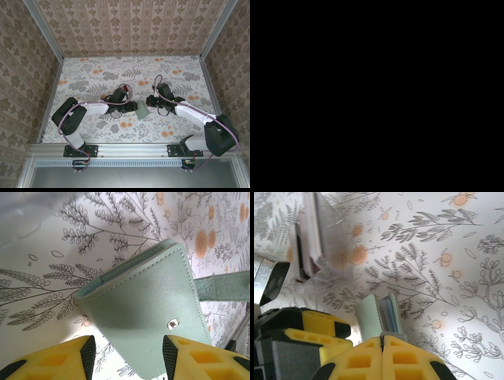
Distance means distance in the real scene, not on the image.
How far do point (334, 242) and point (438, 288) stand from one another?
5.40 inches

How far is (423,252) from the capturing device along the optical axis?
0.17 meters

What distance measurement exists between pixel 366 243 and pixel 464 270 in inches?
5.11

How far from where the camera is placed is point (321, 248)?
0.16 metres

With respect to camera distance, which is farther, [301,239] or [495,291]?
[301,239]

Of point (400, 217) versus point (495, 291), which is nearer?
point (495, 291)

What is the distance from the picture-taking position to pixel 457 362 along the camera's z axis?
5.76 inches

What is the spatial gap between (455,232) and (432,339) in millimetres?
113

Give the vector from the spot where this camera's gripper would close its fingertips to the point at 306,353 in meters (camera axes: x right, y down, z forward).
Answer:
(-0.060, 0.018, 0.027)

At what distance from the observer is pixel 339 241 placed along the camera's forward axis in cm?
21.5

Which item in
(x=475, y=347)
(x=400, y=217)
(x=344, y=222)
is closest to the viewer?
(x=475, y=347)

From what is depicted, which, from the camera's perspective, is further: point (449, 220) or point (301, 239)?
point (301, 239)

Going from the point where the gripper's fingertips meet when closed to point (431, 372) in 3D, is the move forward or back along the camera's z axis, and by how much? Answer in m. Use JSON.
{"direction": "back", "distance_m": 0.038}

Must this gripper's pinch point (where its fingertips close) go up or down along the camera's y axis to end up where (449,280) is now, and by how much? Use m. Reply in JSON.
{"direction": "up", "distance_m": 0.041}

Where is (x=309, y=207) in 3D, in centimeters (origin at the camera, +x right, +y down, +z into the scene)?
(-7.8, -8.6, 16.7)

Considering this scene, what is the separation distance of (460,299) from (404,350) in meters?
0.10

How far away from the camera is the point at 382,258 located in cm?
20.0

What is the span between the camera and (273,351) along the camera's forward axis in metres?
0.12

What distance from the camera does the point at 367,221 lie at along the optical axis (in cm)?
21.7

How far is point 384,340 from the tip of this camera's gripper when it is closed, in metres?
0.01

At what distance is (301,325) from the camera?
0.589 feet

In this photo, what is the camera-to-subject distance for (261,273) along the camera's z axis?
0.13 meters

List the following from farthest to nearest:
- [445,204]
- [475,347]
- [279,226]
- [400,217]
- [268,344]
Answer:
[279,226] → [400,217] → [445,204] → [475,347] → [268,344]

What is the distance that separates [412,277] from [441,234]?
0.06 metres

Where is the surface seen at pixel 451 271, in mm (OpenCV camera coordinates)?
(73, -15, 155)

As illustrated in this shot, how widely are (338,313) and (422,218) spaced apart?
17.7cm

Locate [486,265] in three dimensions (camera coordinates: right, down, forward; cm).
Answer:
(9.8, -1.9, 13.9)
